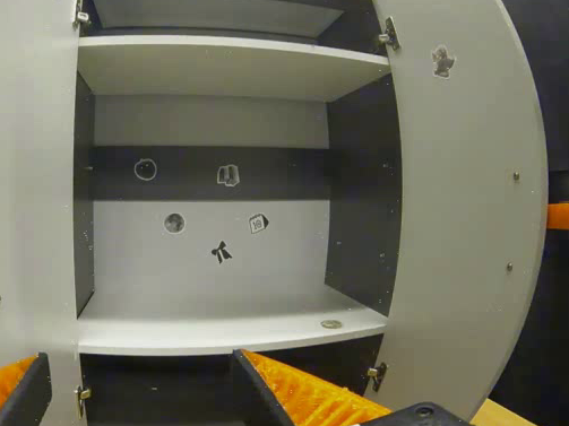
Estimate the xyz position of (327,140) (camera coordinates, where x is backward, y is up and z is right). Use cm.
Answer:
(-74.6, 16.5, 9.5)

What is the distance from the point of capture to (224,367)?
2.324ft

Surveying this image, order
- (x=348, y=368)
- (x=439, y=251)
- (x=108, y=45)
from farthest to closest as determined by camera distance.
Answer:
(x=348, y=368) > (x=439, y=251) > (x=108, y=45)

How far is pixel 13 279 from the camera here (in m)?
0.189

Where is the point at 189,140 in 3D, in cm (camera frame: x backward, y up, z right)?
(-64.1, 15.1, -16.9)

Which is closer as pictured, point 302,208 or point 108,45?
point 108,45

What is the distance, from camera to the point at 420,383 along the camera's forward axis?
17.09 inches

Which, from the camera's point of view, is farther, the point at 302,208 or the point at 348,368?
the point at 302,208

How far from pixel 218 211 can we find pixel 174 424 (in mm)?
443

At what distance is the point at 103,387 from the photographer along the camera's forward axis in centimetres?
55.5

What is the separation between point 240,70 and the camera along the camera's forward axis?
0.507 meters

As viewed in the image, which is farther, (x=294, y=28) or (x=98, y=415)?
(x=294, y=28)

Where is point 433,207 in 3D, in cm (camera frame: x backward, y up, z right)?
(-45.7, 0.6, 20.3)

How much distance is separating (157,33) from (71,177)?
43.0 centimetres

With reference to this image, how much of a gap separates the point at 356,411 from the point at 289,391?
2.8 centimetres

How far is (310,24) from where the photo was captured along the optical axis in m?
0.630

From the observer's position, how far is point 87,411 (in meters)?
0.467

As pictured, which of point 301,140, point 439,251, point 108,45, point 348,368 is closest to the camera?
point 108,45

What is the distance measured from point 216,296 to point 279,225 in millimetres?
199

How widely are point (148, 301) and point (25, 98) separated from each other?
19.34 inches

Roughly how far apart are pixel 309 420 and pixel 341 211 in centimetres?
62.9

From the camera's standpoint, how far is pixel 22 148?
0.204 meters

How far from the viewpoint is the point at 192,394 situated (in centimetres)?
58.9
